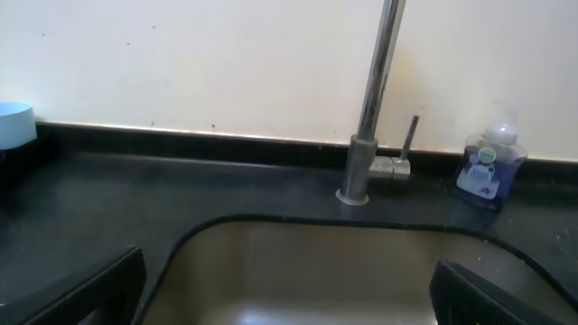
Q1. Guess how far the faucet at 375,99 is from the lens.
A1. 36.3 cm

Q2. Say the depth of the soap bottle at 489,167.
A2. 42.8 cm

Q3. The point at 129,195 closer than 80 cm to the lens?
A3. yes

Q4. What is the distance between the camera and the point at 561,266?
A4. 34.8 cm

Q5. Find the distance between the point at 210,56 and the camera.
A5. 44.9 cm

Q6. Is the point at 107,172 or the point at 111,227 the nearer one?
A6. the point at 111,227

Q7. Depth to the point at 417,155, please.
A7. 50.7 cm

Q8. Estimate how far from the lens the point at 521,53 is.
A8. 45.4 cm

